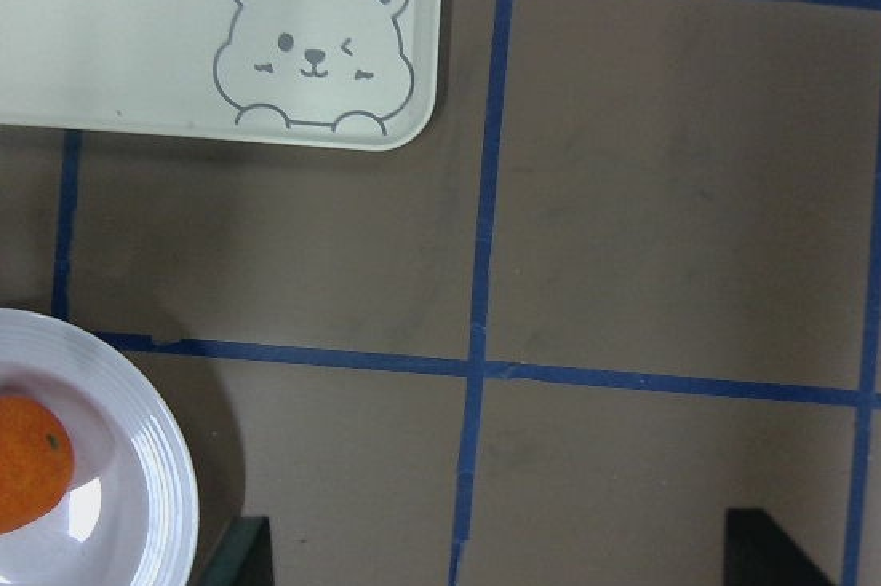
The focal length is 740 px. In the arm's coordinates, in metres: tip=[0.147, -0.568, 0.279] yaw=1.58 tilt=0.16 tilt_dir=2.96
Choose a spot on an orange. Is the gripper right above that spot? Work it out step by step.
Orange: at (13, 473)
Where the gripper would land: (446, 383)
Offset right in the picture: about -0.219 m
Offset up in the picture: about -0.032 m
Picture right, in the arm's axes = (cos(yaw), sin(yaw)) = (cos(1.58), sin(1.58)) = (-0.009, 1.000)
Picture up, in the arm's axes = (-sin(yaw), cos(yaw)) = (-1.000, -0.009)
Move = offset right * picture right + offset up * picture up = -0.219 * (-0.009, 1.000) + (-0.032) * (-1.000, -0.009) = (0.034, -0.219) m
Target = tip + move = (0.147, -0.568) + (0.034, -0.219) = (0.181, -0.787) m
Distance to move = sqrt(0.034^2 + (-0.219)^2) = 0.222 m
Lined up (within 0.02 m)? 0.222 >= 0.02, so no
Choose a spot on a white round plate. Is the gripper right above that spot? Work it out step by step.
White round plate: at (103, 564)
Where the gripper would land: (446, 383)
Offset right in the picture: about -0.200 m
Offset up in the picture: about -0.097 m
Picture right, in the arm's axes = (cos(yaw), sin(yaw)) = (cos(1.58), sin(1.58)) = (-0.009, 1.000)
Picture up, in the arm's axes = (-sin(yaw), cos(yaw)) = (-1.000, -0.009)
Move = offset right * picture right + offset up * picture up = -0.200 * (-0.009, 1.000) + (-0.097) * (-1.000, -0.009) = (0.099, -0.199) m
Target = tip + move = (0.147, -0.568) + (0.099, -0.199) = (0.246, -0.767) m
Distance to move = sqrt(0.099^2 + (-0.199)^2) = 0.222 m
Lined up (within 0.02 m)? 0.222 >= 0.02, so no
